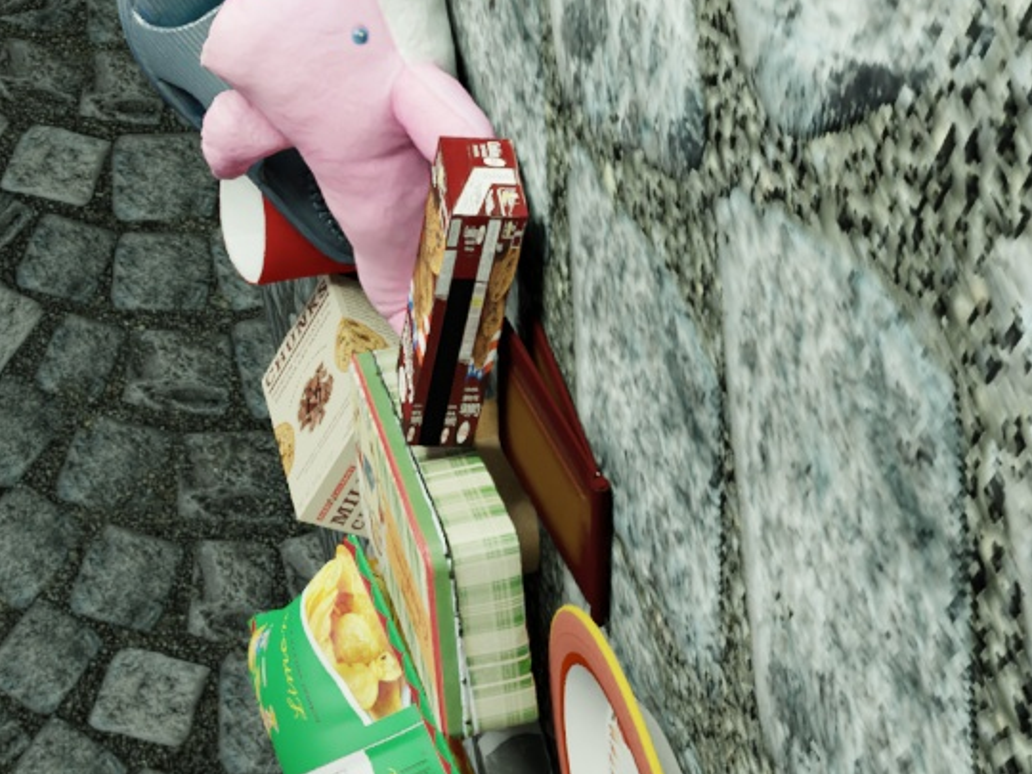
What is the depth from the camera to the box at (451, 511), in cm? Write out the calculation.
Edge pixels: (392, 350), (506, 729)
Real size across the view ≈ 19.6 cm
Apparent size = √((506 - 392)² + (729 - 350)²) = 396 px
Focal length ≈ 1750 px
Distance from the camera = focal length · real size / apparent size = 1750 · 19.6 / 396 = 86.6 cm
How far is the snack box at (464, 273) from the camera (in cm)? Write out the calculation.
Edge pixels: (490, 139), (435, 446)
Real size across the view ≈ 13.8 cm
Apparent size = √((490 - 435)² + (446 - 139)²) = 312 px
Distance from the camera = focal length · real size / apparent size = 1750 · 13.8 / 312 = 77.4 cm
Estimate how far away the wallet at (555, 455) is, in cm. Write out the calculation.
Edge pixels: (503, 345), (609, 598)
Real size across the view ≈ 12.0 cm
Apparent size = √((609 - 503)² + (598 - 345)²) = 274 px
Distance from the camera = focal length · real size / apparent size = 1750 · 12.0 / 274 = 76.6 cm
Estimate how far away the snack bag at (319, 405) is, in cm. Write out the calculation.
Edge pixels: (342, 279), (300, 521)
Real size across the view ≈ 15.8 cm
Apparent size = √((342 - 300)² + (521 - 279)²) = 246 px
Distance from the camera = focal length · real size / apparent size = 1750 · 15.8 / 246 = 112.4 cm
